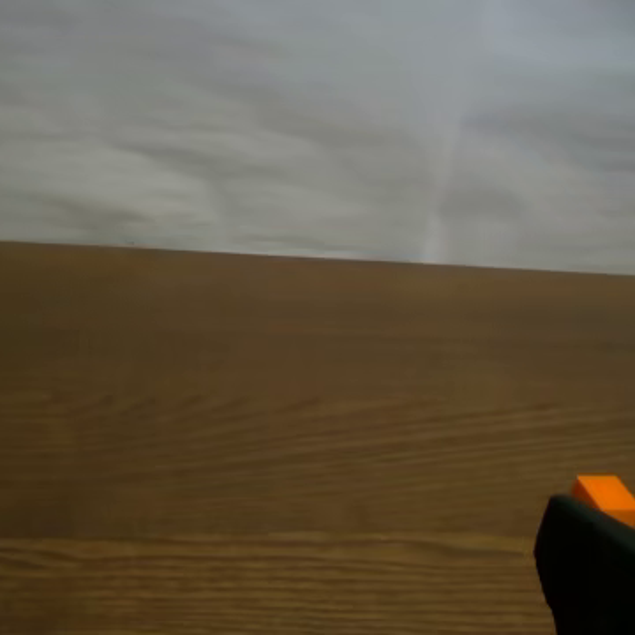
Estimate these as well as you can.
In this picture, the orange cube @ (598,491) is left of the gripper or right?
right

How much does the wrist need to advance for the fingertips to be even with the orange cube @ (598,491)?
19.0 cm

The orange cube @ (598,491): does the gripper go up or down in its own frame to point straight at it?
down

